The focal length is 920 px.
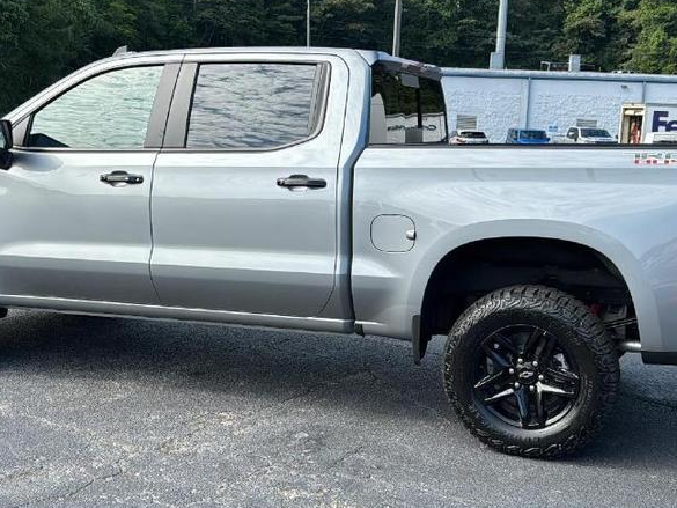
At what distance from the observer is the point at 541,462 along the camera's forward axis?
4.42m

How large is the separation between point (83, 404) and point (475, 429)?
213 cm

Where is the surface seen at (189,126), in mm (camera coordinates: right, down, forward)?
(-817, -697, 4992)

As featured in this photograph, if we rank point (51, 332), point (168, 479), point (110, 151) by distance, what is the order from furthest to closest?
1. point (51, 332)
2. point (110, 151)
3. point (168, 479)

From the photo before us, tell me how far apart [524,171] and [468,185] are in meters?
0.27

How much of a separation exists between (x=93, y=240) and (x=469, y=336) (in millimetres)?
2146

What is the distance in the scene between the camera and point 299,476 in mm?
4164

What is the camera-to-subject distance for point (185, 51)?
5224 mm

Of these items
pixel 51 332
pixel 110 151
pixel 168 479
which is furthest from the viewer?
pixel 51 332

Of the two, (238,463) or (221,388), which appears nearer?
(238,463)

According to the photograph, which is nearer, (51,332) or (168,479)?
(168,479)

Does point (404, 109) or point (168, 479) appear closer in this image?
point (168, 479)

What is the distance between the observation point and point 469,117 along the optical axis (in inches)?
1575

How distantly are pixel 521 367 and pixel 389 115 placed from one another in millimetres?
1534

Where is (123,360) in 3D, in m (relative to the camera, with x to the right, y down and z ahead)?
(-1.38, 0.68, 5.90)

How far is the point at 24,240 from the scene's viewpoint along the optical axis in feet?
17.1

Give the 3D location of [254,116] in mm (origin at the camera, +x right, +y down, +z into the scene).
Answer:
(-453, -739, 4899)

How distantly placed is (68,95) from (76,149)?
1.15ft

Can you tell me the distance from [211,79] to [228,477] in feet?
7.08

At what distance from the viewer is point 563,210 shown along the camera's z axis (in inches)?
167

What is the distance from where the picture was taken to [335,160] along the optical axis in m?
4.61

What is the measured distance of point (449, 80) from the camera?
40.0m

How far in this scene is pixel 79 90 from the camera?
17.2 feet
